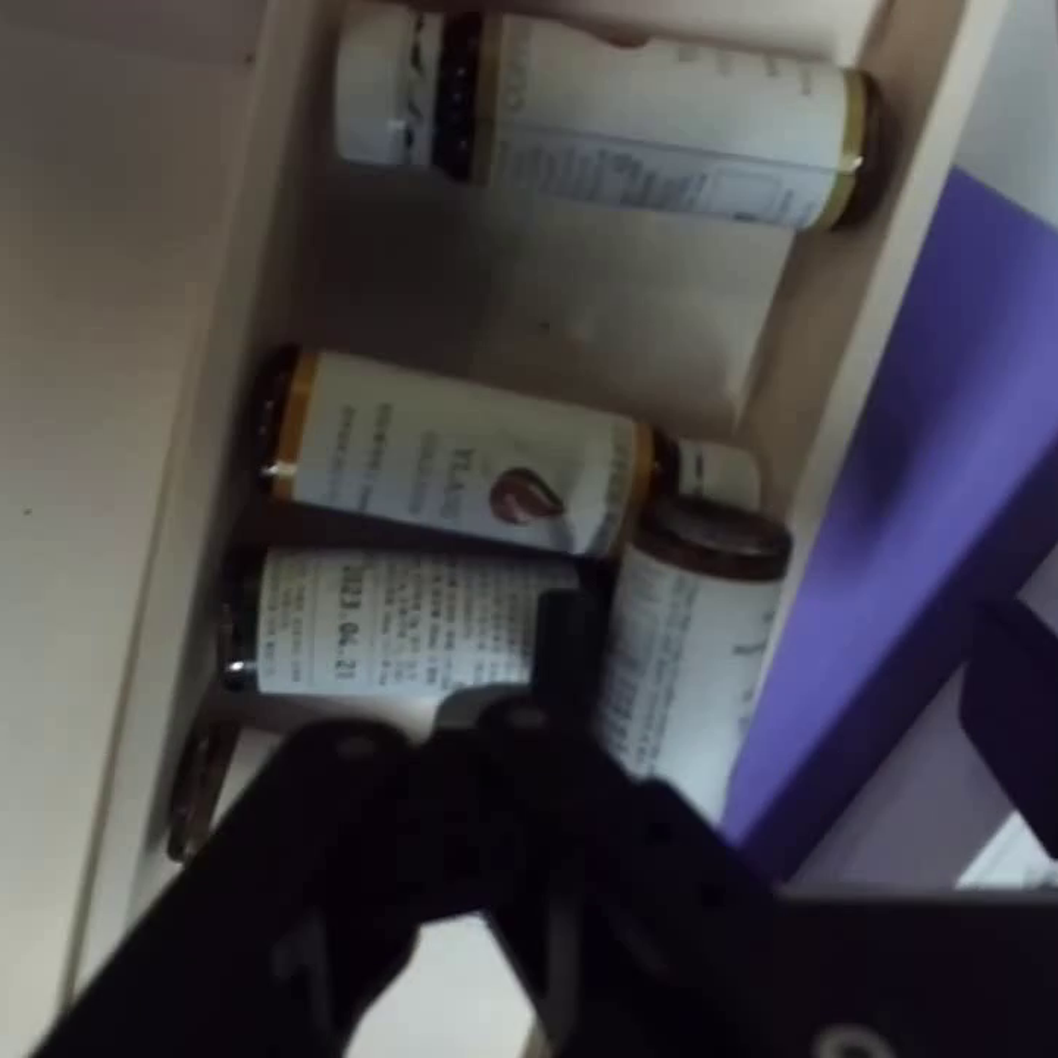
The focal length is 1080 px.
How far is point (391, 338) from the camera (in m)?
0.175
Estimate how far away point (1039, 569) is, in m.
0.207
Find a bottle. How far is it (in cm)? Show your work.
Pixel: (529, 105)
Opposite edges: (336, 77), (889, 157)
Apparent size = √((889 − 336)² + (157 − 77)²) = 559 px
Actual size ≈ 8.0 cm
Distance from the camera = focal length × actual size / apparent size = 1080 × 8.0 / 559 = 15.5 cm
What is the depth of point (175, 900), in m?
0.092
